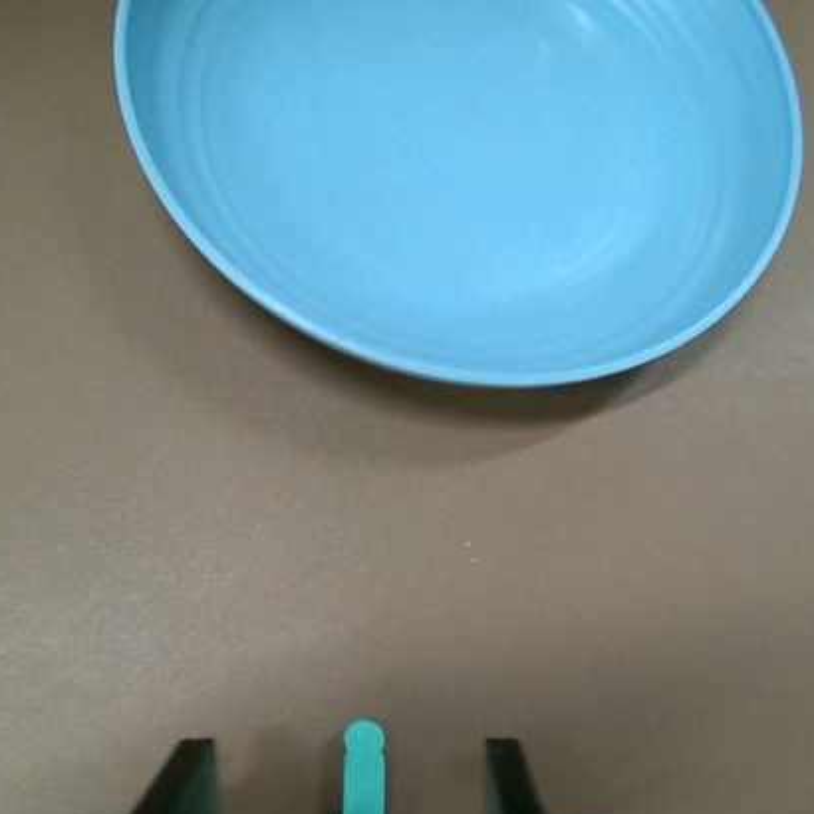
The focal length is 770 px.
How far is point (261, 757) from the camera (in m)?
0.186
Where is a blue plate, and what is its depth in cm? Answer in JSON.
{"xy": [503, 193], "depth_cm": 23.7}
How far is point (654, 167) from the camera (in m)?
0.246
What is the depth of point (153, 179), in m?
0.191
